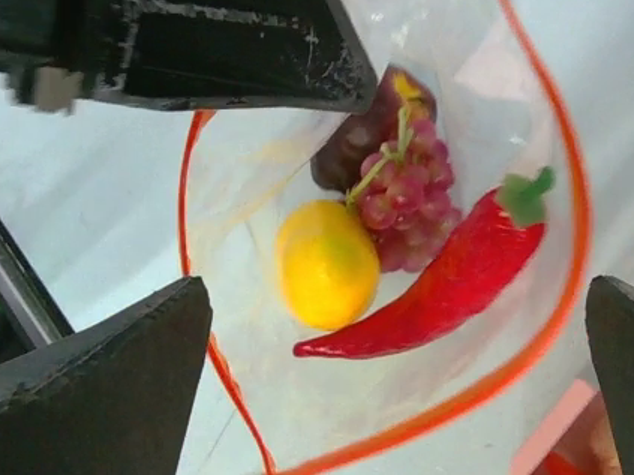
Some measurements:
Pixel <143, 141> has a depth from the camera of 0.489 meters.
The estimated depth of pixel <381, 258> from the camera is 0.341 meters.
Ranking pixel <12, 421> and pixel <391, 150> by depth, the farther comes out as pixel <391, 150>.
The real-world distance between pixel <176, 385> and pixel <541, 393> is approximately 0.304 meters.
Checking pixel <176, 385> against pixel <426, 355>, the one with less depth is pixel <176, 385>.
